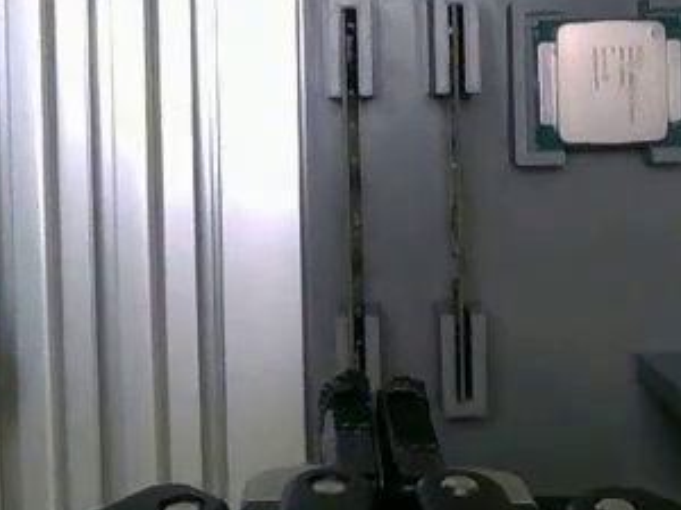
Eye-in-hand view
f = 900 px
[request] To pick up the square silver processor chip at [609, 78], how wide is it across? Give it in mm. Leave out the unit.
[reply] 48
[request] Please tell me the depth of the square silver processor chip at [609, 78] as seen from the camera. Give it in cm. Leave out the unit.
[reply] 30
